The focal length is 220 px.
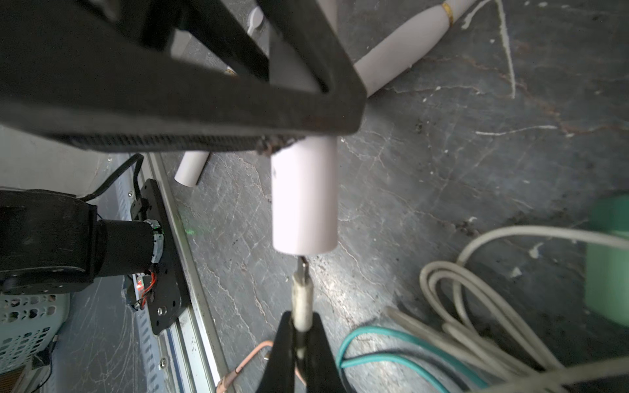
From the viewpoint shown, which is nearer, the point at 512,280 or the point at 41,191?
the point at 512,280

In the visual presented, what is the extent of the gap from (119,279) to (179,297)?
0.185m

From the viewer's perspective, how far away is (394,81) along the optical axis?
0.161 metres

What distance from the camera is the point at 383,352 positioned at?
13.8 centimetres

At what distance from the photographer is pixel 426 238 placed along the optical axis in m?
0.136

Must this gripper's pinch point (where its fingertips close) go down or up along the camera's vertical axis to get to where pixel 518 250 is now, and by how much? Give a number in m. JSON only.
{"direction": "up", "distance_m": 0.025}

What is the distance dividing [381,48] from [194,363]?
0.316 metres

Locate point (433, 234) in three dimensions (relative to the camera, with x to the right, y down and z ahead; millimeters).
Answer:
(80, 21, 134)

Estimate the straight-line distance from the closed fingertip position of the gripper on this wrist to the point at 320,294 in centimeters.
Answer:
7.5

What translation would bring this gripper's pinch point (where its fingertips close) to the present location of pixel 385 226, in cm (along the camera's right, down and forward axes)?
(5.6, -3.2, 5.4)

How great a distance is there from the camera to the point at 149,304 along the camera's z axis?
0.277 metres

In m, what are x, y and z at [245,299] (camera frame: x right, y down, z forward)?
(-0.054, 0.090, 0.207)

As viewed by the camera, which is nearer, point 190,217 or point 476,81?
point 476,81

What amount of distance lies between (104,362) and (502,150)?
53.4 centimetres

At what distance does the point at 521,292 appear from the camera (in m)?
0.110

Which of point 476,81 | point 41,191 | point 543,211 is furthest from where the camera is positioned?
point 41,191

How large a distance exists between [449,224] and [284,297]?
13.2 centimetres

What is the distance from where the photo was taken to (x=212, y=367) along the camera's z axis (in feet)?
0.711

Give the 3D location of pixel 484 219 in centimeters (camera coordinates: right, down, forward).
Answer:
(10.1, 1.2, 12.2)

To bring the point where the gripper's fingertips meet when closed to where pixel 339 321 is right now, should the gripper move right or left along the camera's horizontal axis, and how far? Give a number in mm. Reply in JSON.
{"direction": "right", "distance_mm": 25}

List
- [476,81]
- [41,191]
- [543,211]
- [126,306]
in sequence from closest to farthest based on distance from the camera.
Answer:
[543,211] < [476,81] < [41,191] < [126,306]

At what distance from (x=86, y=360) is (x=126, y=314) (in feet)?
0.500

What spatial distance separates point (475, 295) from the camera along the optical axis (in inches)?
4.68

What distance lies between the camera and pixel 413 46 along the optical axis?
0.139 m

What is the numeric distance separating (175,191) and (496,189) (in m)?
0.339

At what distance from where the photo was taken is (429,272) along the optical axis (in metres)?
0.132

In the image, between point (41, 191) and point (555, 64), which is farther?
point (41, 191)
